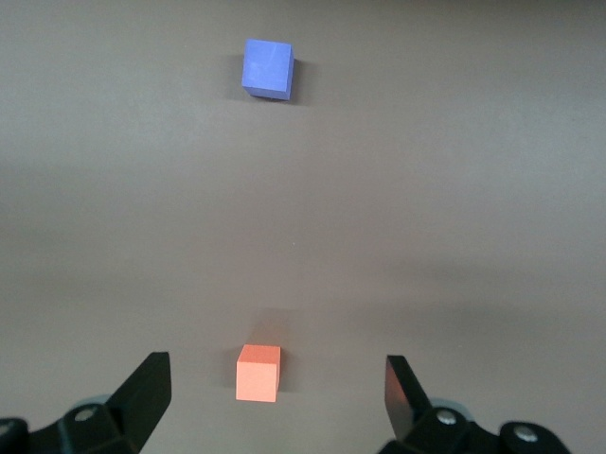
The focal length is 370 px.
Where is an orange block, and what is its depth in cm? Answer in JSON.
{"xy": [258, 368], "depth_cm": 54.8}
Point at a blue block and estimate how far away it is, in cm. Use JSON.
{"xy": [268, 59], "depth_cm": 47.5}
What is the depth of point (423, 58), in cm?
52.6
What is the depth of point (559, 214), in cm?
55.7
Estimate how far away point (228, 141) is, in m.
0.552
